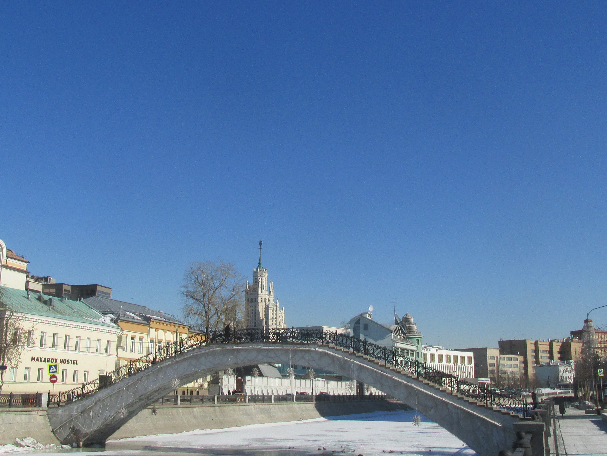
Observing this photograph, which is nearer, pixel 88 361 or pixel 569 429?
pixel 569 429

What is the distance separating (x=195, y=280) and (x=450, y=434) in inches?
1186

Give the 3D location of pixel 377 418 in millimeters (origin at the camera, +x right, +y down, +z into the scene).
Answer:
(8200, 21353, 71948)

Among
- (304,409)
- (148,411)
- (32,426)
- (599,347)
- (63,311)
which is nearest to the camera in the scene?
(32,426)

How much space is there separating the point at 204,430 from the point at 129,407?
14743 millimetres

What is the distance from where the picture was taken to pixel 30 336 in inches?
1813

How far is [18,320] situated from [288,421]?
27622mm

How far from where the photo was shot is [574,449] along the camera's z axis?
24.1 meters

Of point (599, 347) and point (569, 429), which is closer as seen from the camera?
point (569, 429)

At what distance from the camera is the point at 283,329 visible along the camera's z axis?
31.9 m

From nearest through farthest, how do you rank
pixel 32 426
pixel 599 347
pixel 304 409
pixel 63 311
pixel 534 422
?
pixel 534 422 → pixel 32 426 → pixel 63 311 → pixel 304 409 → pixel 599 347

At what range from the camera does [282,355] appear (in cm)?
3083

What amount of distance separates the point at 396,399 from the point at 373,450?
8.82 metres

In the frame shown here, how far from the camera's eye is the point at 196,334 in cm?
3975

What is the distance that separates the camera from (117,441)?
37.6 metres

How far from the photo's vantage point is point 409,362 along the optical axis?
29083mm

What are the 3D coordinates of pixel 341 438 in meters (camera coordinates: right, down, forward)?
(2.53, 14.27, 43.42)

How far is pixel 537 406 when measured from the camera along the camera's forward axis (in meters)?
28.7

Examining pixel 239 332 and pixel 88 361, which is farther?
pixel 88 361

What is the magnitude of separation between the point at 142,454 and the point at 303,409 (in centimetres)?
3654

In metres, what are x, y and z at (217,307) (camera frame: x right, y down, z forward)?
(-8.46, 7.74, 62.00)

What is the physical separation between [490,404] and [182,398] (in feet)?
92.2

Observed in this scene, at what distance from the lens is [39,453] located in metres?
29.9
